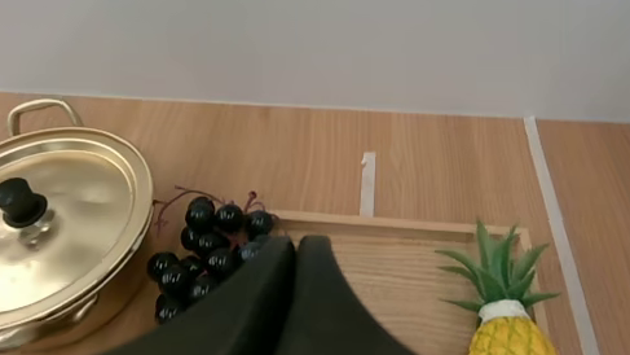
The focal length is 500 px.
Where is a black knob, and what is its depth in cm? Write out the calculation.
Position in the image: (22, 206)
Edge pixels: (3, 217), (30, 190)
Apparent span = sqrt((30 - 3)^2 + (217 - 190)^2) = 38 px
True span ≈ 2.6 cm
Depth = focal length * true span / apparent span = 500 * 2.6 / 38 = 34.2 cm
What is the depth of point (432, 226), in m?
0.40
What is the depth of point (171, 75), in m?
0.52
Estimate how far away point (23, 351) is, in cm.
34.7
